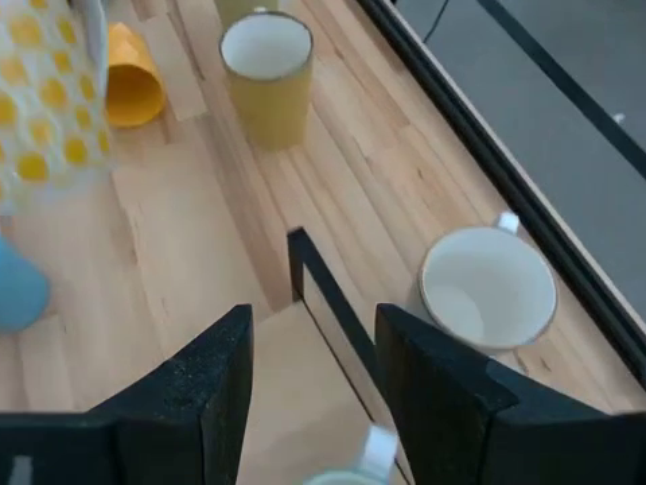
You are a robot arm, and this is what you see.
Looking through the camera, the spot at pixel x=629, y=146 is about 162.4 cm away.
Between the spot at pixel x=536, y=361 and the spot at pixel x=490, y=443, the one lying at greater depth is the spot at pixel x=536, y=361.
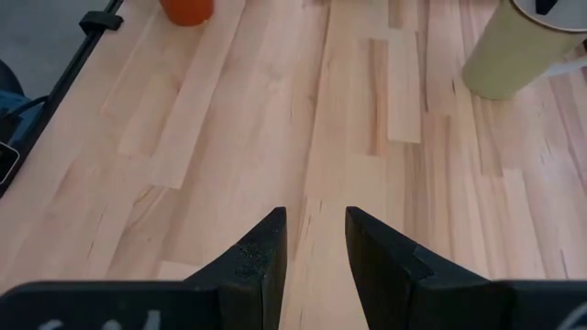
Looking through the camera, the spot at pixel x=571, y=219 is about 33.0 cm away.
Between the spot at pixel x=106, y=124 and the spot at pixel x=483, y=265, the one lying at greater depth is the spot at pixel x=106, y=124.
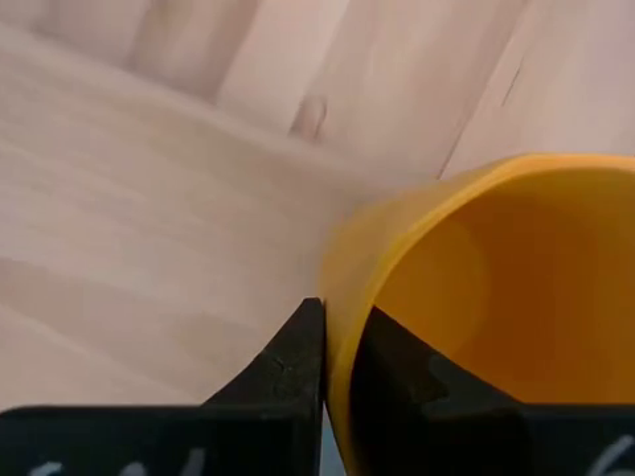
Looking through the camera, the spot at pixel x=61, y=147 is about 17.7 cm away.
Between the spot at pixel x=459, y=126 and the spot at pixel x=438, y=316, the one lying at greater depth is the spot at pixel x=459, y=126.
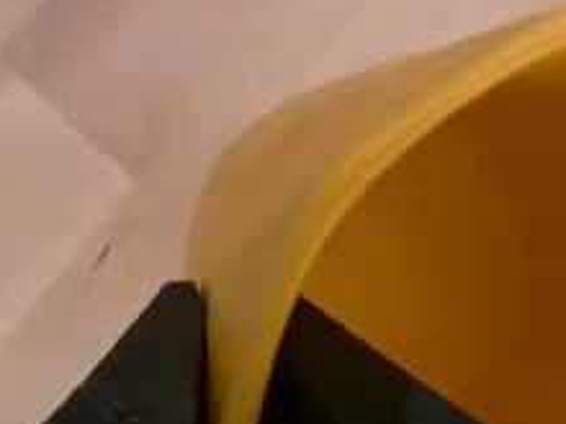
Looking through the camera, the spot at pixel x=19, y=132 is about 19.8 cm away.
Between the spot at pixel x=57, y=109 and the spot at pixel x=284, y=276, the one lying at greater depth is the spot at pixel x=57, y=109.
